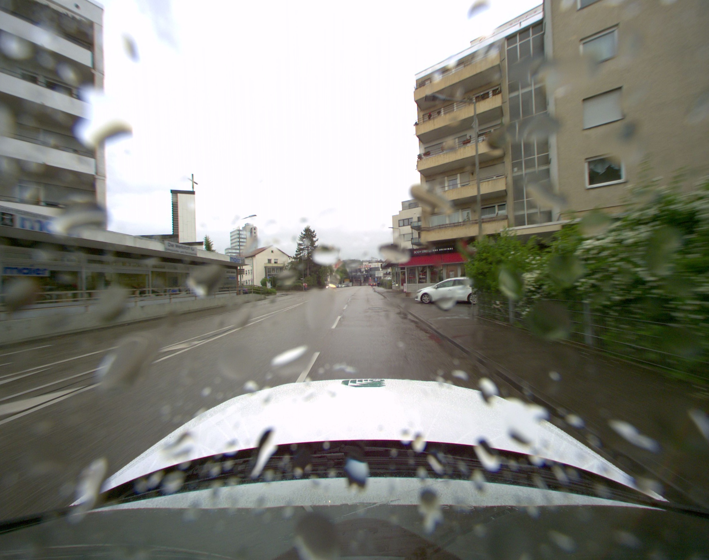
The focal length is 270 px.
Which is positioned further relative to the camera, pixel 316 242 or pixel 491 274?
pixel 316 242

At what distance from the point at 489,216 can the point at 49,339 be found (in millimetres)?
23618

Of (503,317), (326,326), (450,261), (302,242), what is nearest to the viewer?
(503,317)

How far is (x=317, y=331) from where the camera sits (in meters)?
8.12

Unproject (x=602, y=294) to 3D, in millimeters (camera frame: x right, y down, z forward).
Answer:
(4107, 276, 4481)

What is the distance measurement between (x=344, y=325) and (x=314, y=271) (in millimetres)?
64786

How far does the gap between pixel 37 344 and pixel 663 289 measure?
16.2 metres

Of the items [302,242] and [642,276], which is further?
[302,242]

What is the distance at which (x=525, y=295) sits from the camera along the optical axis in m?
6.88

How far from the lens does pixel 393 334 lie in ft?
24.8

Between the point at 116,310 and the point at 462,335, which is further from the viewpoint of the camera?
the point at 116,310

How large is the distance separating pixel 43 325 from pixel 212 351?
28.0ft

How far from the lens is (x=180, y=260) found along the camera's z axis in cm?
1904

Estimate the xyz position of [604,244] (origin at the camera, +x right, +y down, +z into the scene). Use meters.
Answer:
(4.12, -0.56, 4.46)

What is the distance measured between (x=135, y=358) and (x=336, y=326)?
17.3 ft

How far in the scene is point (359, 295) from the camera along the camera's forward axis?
28020mm

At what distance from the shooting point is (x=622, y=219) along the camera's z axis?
170 inches

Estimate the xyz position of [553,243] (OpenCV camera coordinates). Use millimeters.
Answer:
(3894, -692, 5323)

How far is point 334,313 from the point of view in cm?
1282

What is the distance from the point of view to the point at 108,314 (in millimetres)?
11730

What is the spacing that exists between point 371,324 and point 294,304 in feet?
33.4

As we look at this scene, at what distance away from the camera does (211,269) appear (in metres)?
23.0

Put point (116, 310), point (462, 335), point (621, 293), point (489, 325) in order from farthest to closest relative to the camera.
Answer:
point (116, 310) → point (489, 325) → point (462, 335) → point (621, 293)
